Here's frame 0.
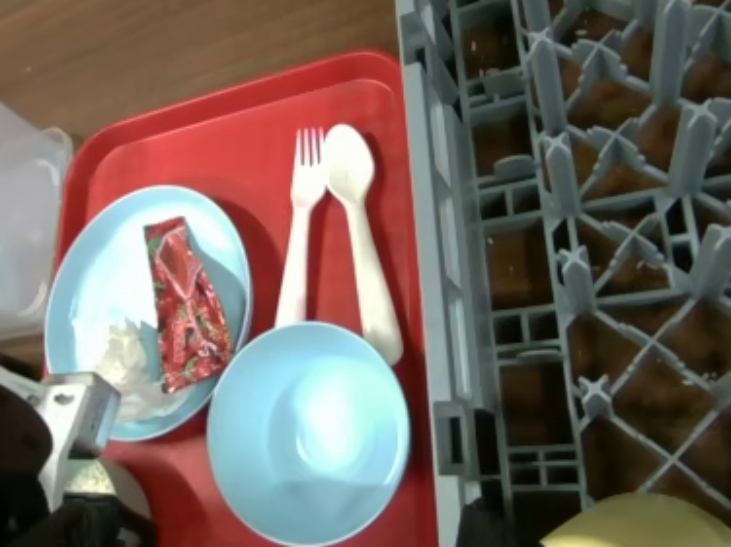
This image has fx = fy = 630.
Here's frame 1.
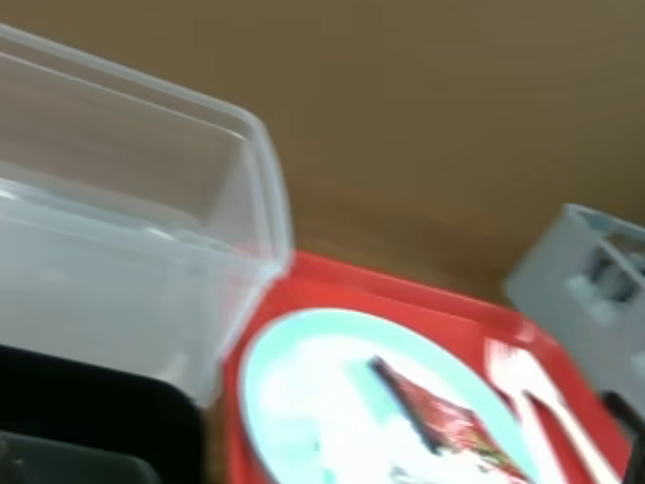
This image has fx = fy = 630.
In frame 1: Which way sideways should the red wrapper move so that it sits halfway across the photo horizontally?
Left.

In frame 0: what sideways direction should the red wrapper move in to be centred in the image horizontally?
Right.

